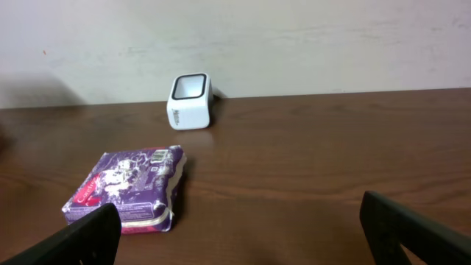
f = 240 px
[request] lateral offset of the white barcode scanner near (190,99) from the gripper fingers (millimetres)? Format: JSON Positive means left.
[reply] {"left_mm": 92}
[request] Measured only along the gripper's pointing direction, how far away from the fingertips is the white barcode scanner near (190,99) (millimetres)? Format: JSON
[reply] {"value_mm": 405}
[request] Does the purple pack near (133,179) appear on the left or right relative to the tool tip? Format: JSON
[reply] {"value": "left"}
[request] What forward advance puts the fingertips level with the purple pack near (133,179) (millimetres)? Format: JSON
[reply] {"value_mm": 175}
